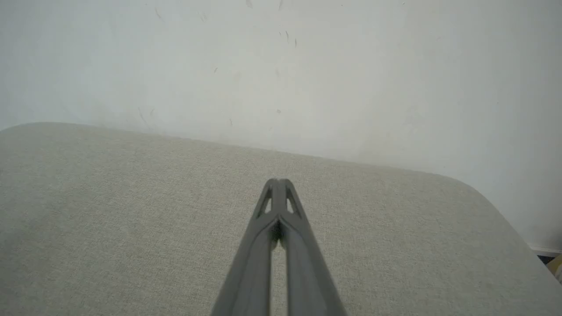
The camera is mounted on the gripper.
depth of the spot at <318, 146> 568 mm
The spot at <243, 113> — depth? 549 mm
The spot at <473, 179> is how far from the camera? 552 mm
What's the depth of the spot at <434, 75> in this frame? 433 mm
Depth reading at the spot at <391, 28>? 401 mm
